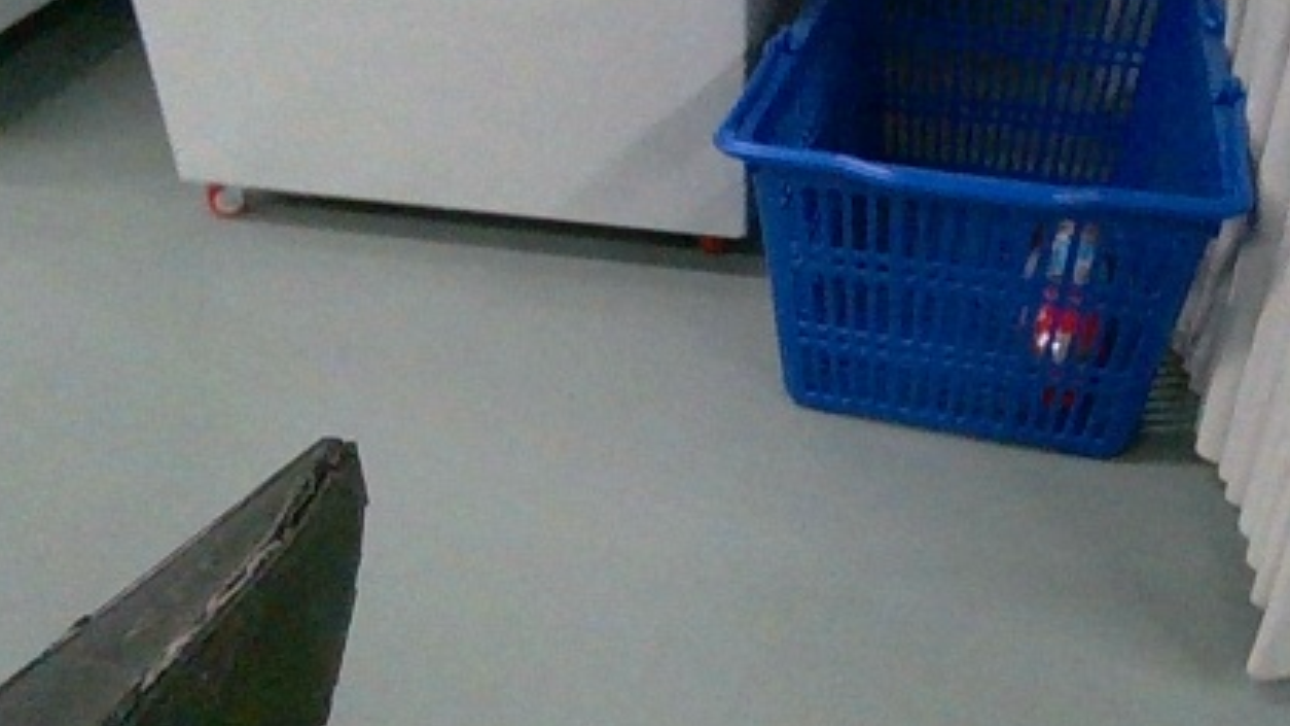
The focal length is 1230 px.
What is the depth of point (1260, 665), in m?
0.713
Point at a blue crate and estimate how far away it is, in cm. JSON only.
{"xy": [961, 261], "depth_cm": 80.7}
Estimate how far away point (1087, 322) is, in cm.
80.6
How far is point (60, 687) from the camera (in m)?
0.072
